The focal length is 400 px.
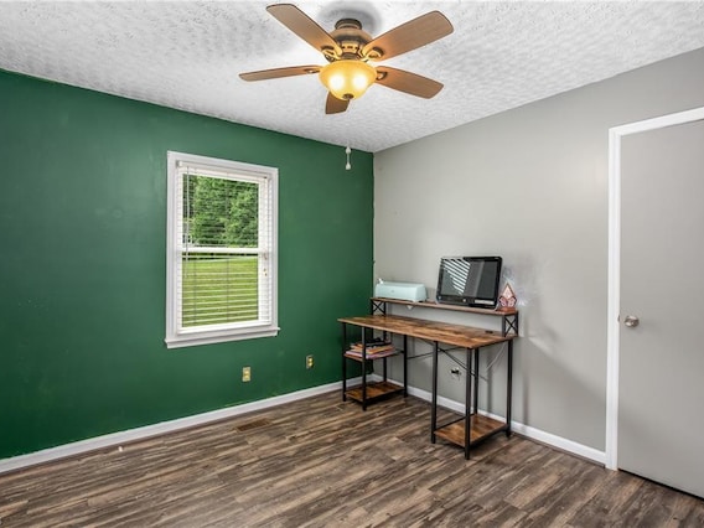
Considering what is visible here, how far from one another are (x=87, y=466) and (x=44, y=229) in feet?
5.24

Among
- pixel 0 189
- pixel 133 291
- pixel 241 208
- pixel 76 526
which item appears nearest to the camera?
pixel 76 526

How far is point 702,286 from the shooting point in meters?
2.33

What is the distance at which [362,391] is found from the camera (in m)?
3.83

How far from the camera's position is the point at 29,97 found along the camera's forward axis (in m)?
2.64

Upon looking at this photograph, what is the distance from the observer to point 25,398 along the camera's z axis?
2.64 m

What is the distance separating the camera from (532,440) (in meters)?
3.07

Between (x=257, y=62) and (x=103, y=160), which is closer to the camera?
(x=257, y=62)

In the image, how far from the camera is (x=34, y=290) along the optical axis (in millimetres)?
2663

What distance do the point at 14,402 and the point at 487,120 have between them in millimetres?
4042

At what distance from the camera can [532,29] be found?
2118 millimetres

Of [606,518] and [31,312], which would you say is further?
[31,312]

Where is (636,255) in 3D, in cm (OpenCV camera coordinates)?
(180, -5, 258)

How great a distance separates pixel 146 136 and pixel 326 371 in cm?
268

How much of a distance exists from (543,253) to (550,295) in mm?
319

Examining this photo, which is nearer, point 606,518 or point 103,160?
point 606,518

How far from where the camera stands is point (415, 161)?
405cm

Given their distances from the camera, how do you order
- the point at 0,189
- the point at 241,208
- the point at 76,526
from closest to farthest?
the point at 76,526 < the point at 0,189 < the point at 241,208

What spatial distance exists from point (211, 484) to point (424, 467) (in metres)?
1.35

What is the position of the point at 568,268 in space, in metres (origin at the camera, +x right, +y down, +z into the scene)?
(1.55, 0.03, 2.92)

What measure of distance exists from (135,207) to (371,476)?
8.34 feet

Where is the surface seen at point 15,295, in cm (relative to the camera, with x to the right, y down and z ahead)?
(-220, 21, 261)

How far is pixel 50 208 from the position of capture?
107 inches
